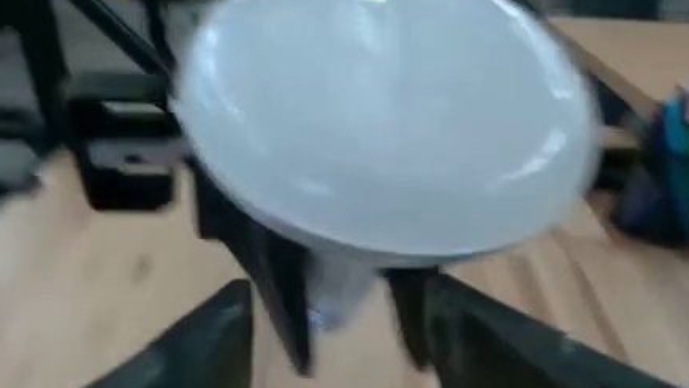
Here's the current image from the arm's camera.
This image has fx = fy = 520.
real distance the spot at (388,72) to the spot at (551,319) (centimeters): 37.1
real distance the spot at (138,149) to the spot at (501,290) (centimeters): 35.1
real distance the spot at (591,352) to the spot at (38,230) (centimeters): 51.2
depth at the spot at (246,331) (centimeters): 8.9
